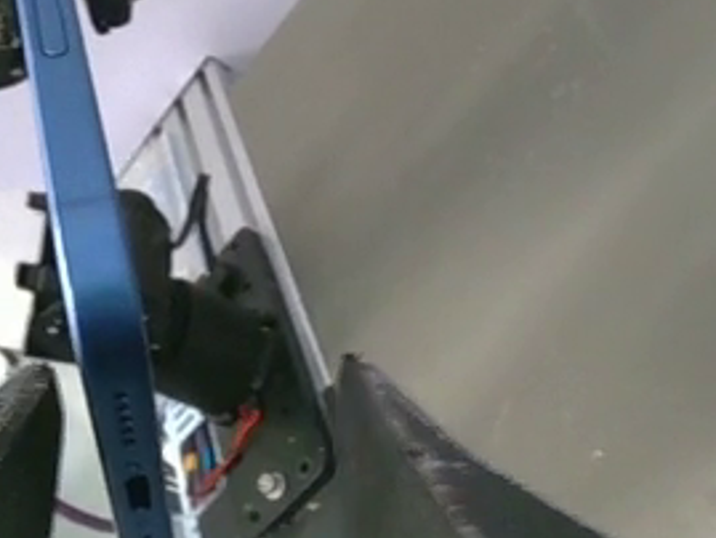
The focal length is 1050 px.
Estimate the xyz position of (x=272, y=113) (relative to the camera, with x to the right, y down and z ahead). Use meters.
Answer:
(-0.058, -0.105, 0.700)

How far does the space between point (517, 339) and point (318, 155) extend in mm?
225

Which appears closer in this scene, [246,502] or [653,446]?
[653,446]

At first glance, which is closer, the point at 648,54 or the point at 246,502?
the point at 648,54

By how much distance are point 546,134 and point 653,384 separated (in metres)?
0.141

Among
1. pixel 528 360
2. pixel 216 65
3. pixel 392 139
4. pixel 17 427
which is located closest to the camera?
pixel 17 427

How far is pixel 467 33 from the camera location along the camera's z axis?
0.568m

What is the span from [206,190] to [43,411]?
1.952 ft

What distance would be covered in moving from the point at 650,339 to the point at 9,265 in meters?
0.277

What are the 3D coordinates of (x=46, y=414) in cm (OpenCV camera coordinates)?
(-4.0, 1.9, 13.1)

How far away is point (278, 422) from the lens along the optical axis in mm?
544

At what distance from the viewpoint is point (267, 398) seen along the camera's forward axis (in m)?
0.558

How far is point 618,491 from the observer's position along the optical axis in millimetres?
391

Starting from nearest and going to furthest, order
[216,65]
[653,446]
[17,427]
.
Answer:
1. [17,427]
2. [653,446]
3. [216,65]

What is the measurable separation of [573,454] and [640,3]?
20.4 cm

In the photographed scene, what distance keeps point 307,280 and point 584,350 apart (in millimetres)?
204

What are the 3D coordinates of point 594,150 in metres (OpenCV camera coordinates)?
(0.101, -0.051, 0.464)

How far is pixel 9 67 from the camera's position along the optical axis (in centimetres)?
34.5

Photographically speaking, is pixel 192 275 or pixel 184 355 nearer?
pixel 184 355

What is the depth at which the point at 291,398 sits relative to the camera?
1.779 feet

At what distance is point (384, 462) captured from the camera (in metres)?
0.112

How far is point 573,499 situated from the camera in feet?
1.324

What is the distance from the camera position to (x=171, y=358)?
0.527 meters
